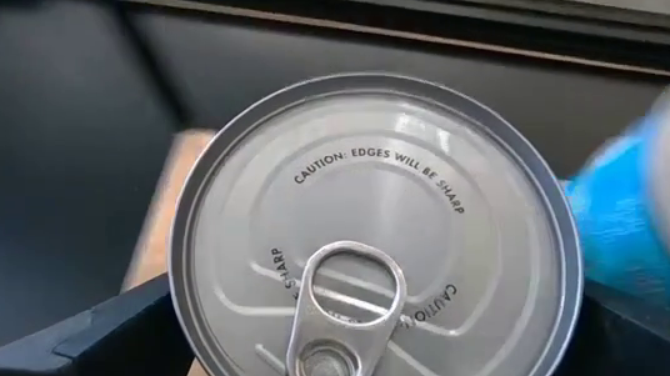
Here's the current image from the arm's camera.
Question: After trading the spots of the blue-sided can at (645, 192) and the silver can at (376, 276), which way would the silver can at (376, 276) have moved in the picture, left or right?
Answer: Right.

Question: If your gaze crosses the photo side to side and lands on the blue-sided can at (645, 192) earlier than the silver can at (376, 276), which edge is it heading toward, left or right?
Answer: Left.

